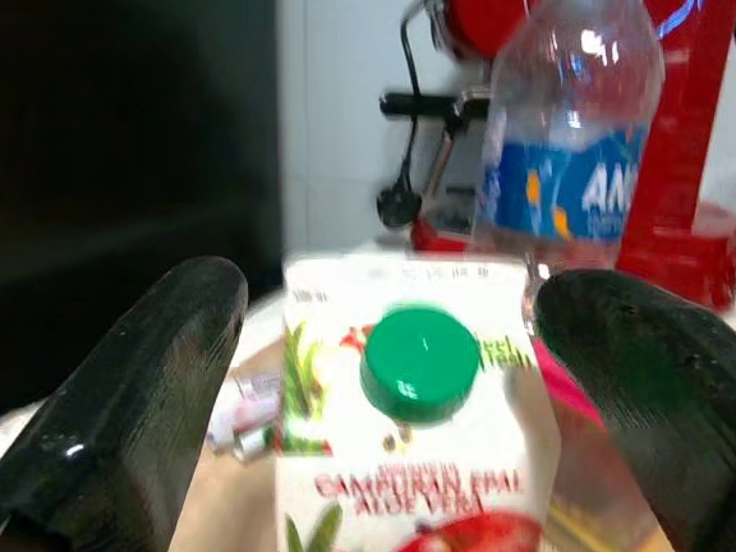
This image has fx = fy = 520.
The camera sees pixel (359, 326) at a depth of 12.8 cm.
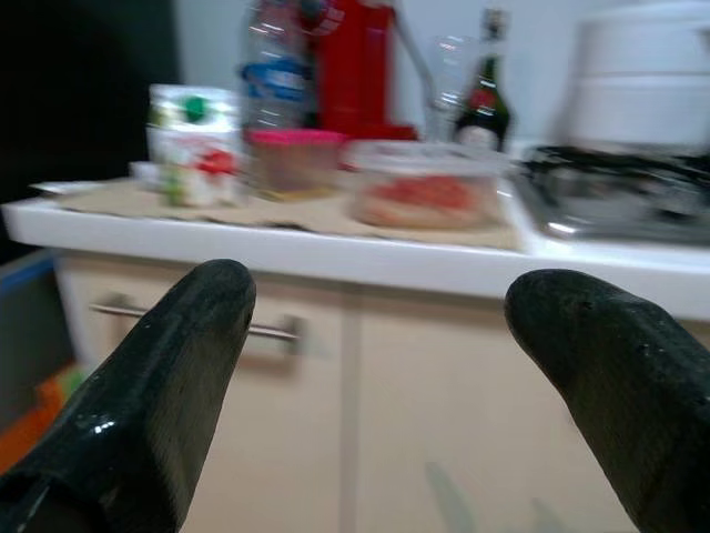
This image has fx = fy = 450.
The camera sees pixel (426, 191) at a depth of 34.9 cm.
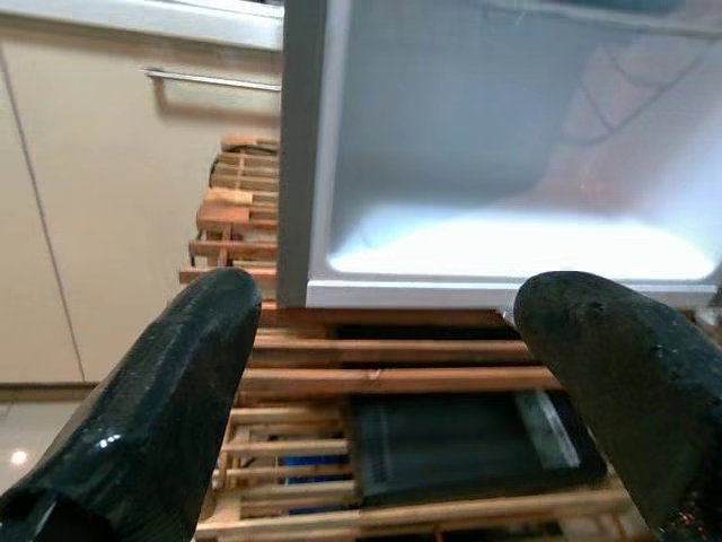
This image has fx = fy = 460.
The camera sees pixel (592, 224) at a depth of 49.0 cm.
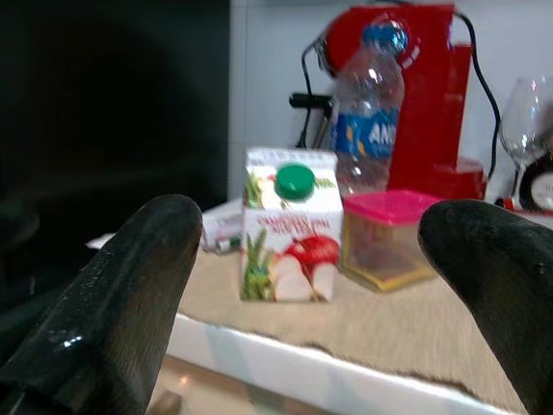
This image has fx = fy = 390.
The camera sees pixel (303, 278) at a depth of 28.2 cm.
